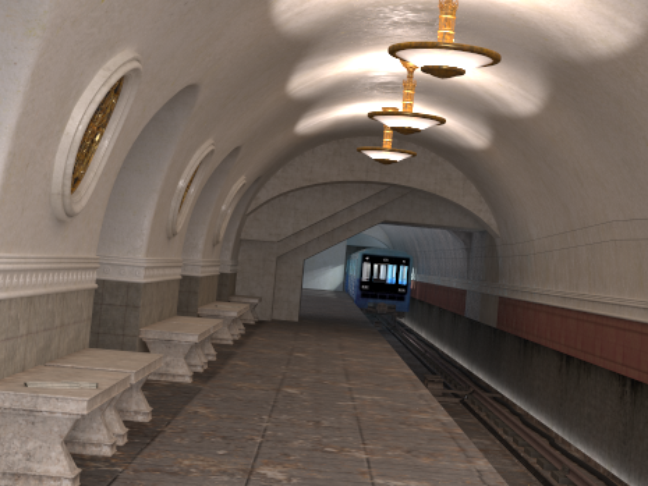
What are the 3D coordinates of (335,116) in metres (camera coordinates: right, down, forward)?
(0.19, -2.16, 20.94)

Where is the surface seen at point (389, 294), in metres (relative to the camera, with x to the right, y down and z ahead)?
(2.59, 2.02, 48.89)

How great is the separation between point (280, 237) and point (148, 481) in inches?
746

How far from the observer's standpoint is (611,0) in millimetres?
10197

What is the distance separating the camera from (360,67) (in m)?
16.0

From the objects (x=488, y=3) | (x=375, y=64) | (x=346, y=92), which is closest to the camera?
(x=488, y=3)

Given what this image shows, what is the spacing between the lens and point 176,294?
15.7 meters

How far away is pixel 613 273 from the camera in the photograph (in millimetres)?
15860

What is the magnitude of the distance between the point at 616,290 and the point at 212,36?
7.64 meters

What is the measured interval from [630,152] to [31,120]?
823 centimetres

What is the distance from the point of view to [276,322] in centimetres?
2640

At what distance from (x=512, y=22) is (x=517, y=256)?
456 inches

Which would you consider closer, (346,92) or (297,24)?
(297,24)

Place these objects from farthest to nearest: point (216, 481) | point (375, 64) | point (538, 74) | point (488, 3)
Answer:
point (375, 64), point (538, 74), point (488, 3), point (216, 481)

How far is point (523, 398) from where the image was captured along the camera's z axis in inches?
893

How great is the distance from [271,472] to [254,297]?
59.1 ft

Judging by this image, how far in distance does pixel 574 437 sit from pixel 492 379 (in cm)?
865

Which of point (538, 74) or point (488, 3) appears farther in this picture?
point (538, 74)

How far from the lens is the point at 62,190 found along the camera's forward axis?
26.0 ft

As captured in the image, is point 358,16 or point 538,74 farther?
point 538,74

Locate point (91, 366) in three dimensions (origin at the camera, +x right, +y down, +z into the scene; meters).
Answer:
(-1.56, 0.83, 8.40)

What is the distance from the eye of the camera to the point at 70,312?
9.09 metres

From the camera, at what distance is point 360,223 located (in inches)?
1090
